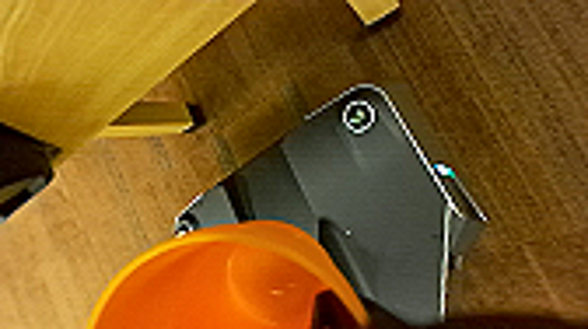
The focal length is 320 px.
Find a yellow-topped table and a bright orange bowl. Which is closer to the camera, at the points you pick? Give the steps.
Yellow-topped table: at (96, 61), depth ≈ 20.2 cm
Bright orange bowl: at (232, 281), depth ≈ 15.7 cm
Compare the depths: 15.7 < 20.2
Closer: bright orange bowl
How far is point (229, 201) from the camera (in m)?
0.73
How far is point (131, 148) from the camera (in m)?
1.31
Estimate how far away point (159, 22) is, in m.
0.19
